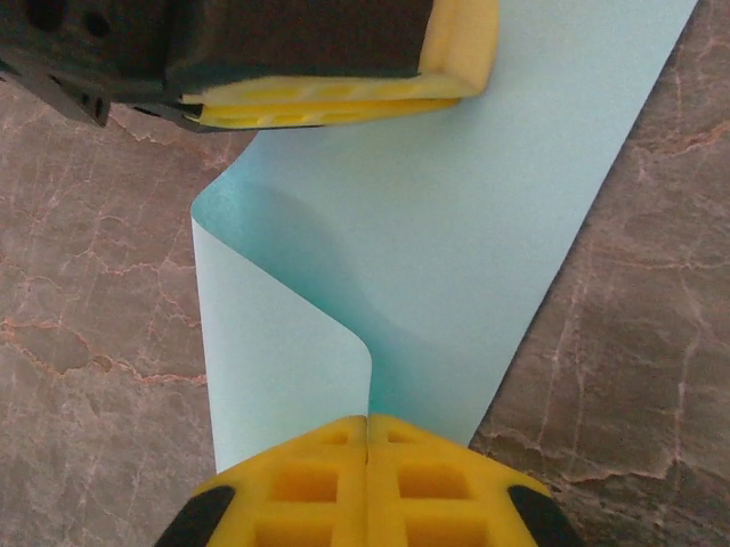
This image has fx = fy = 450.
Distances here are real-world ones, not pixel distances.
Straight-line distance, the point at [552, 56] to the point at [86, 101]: 9.7 cm.
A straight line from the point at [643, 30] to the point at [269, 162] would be 9.6 cm long.
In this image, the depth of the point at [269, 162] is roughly 12.9 cm.
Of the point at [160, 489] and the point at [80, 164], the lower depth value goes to the point at [160, 489].
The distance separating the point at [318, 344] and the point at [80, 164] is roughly 14.4 cm.
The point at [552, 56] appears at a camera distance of 9.9 cm.
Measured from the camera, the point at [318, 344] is 10.9 cm away.
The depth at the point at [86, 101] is 8.2 cm.
